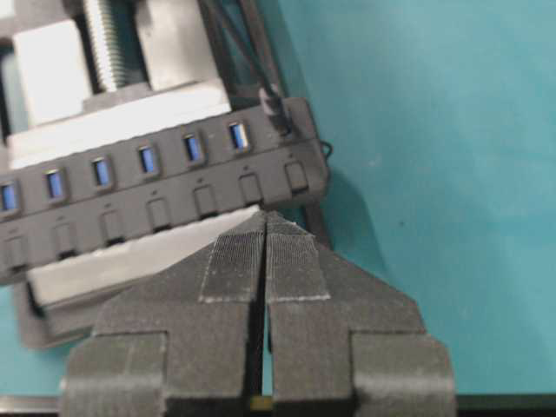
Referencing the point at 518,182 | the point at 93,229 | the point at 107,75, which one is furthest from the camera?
the point at 518,182

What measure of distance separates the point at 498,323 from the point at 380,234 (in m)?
0.072

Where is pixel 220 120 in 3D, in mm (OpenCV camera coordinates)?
(-24, -43, 252)

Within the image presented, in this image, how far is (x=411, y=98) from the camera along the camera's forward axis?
31.0 centimetres

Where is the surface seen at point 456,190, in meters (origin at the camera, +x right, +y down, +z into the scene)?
(0.096, -0.013, 0.297)

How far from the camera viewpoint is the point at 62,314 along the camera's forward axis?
9.44 inches

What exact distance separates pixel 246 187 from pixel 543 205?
16.0cm

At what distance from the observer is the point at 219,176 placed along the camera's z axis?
0.245 m

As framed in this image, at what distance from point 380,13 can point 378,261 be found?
144 millimetres

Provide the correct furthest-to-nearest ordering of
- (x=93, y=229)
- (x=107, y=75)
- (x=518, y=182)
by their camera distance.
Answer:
1. (x=518, y=182)
2. (x=107, y=75)
3. (x=93, y=229)

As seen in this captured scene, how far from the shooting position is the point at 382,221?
29.5 centimetres

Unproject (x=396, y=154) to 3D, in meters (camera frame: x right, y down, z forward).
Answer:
(0.065, -0.033, 0.303)

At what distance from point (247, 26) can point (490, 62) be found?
0.137m

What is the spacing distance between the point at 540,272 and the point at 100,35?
250 mm

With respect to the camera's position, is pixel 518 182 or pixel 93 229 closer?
pixel 93 229

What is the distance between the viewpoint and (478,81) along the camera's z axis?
0.311 meters

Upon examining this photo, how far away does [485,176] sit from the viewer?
0.298m

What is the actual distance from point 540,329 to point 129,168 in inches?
8.37

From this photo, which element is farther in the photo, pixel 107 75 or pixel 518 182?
pixel 518 182

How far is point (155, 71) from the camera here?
0.945ft

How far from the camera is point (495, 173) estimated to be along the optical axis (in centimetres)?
29.9

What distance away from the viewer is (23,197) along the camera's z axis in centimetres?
24.5
